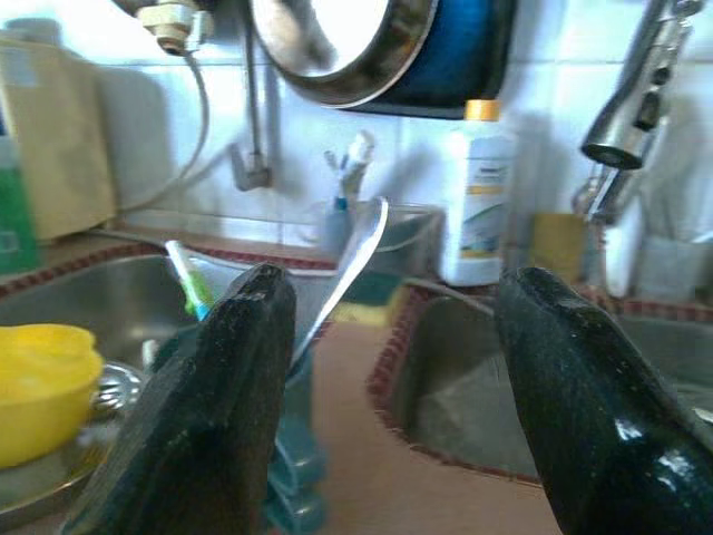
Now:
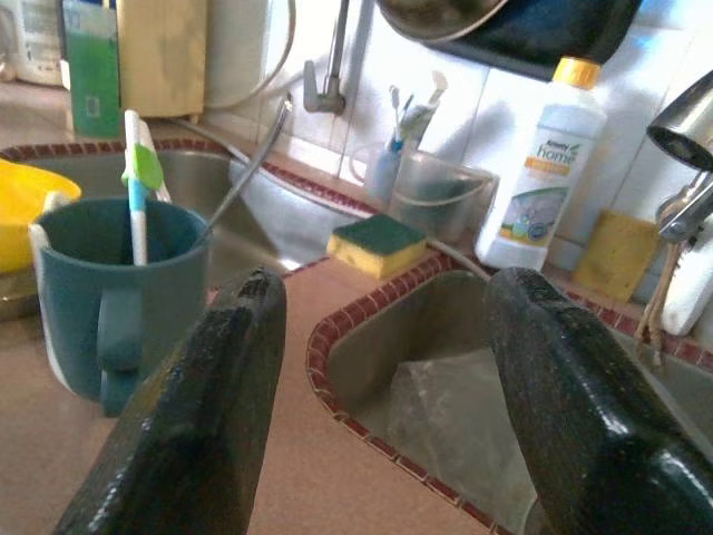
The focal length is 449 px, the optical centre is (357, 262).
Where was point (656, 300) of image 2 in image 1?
[599, 274]
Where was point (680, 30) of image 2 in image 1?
[547, 62]
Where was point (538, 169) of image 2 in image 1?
[478, 194]
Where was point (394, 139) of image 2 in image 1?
[338, 197]
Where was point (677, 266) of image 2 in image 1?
[603, 242]
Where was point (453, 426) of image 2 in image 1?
[487, 437]
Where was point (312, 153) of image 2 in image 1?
[249, 228]
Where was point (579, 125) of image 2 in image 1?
[500, 150]
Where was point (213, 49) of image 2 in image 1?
[112, 151]
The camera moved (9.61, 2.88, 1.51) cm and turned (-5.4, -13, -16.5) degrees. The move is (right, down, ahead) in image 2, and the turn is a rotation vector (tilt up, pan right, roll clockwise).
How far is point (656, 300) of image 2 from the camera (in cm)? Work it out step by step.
Match in image 1: (599, 274)
Lens distortion: small
With the camera's turn undone = (599, 274) rotated by (5.4, 13, 16.5) degrees = (738, 326)
Shift in x = 738 - 656 = 82 px
Pixels from centre = 738 - 357 = 381 px
Depth = (focal length * move right - pixels from centre * move ahead) / shift = (449 * 9.61 - 381 * 1.51) / 82 = (4314.89 - 575.31) / 82 = 3739.58 / 82 = 45.6 cm
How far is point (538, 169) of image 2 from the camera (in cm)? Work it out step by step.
Match in image 1: (478, 194)
Lens distortion: small
With the camera's turn undone = (478, 194) rotated by (5.4, 13, 16.5) degrees = (622, 199)
Shift in x = 622 - 538 = 84 px
Pixels from centre = 622 - 357 = 265 px
Depth = (focal length * move right - pixels from centre * move ahead) / shift = (449 * 9.61 - 265 * 1.51) / 84 = (4314.89 - 400.15) / 84 = 3914.74 / 84 = 46.6 cm
